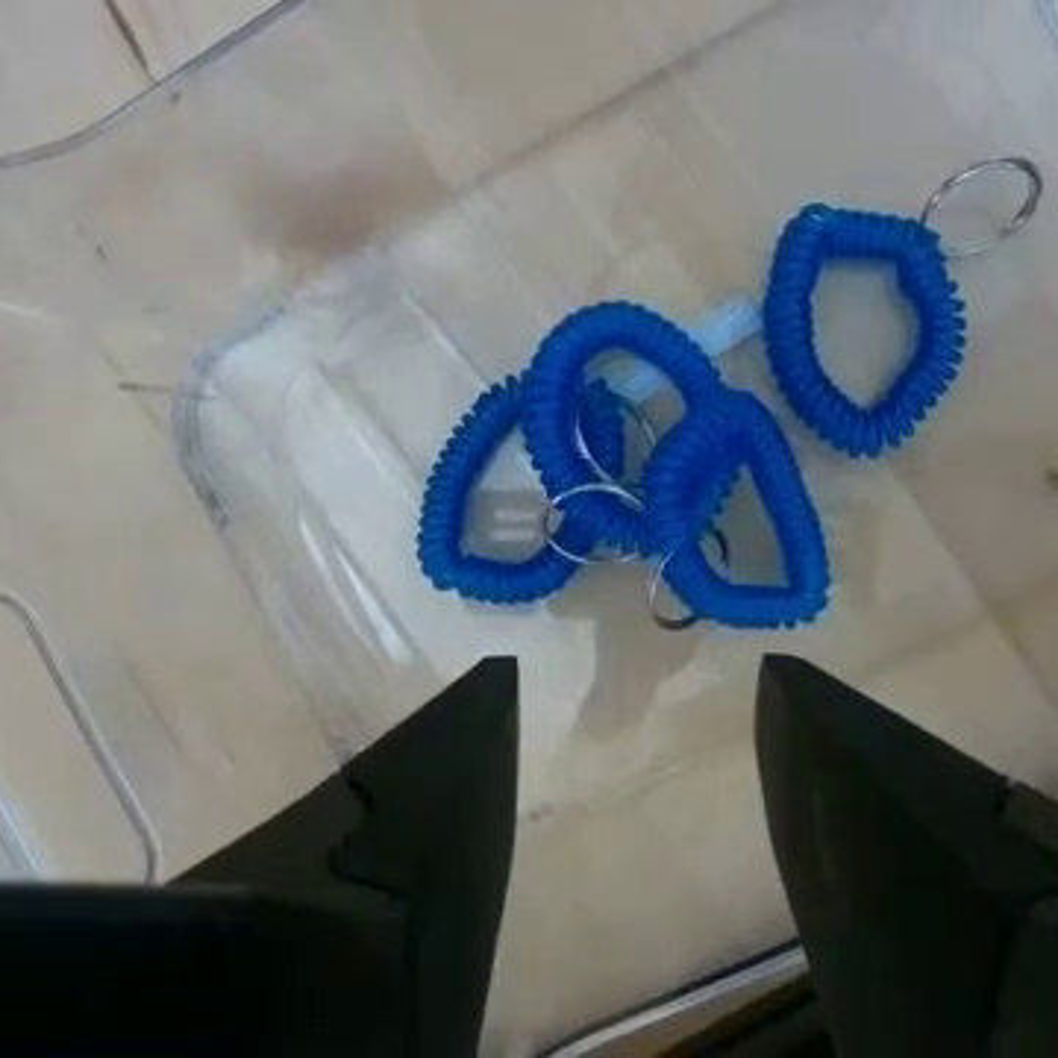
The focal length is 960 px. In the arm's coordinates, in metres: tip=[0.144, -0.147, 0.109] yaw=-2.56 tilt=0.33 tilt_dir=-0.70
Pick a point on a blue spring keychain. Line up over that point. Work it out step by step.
Blue spring keychain: at (639, 524)
Spot straight below the gripper: (619, 604)
Error right in the picture ≈ 0.005 m
Error up in the picture ≈ 0.020 m
Picture right, in the arm's axes = (cos(yaw), sin(yaw)) = (cos(-2.56), sin(-2.56)) = (-0.836, -0.549)
Picture up, in the arm's axes = (-sin(yaw), cos(yaw)) = (0.549, -0.836)
Move = error right · picture right + error up · picture up = 0.005 · (-0.836, -0.549) + 0.020 · (0.549, -0.836) = (0.007, -0.019) m
Goal = tip + move = (0.144, -0.147) + (0.007, -0.019) = (0.151, -0.166) m
Length of the move = √(0.007² + (-0.019)²) = 0.02025 m
Already lined up (within 0.02 m)? 0.02025 ≥ 0.02, so no
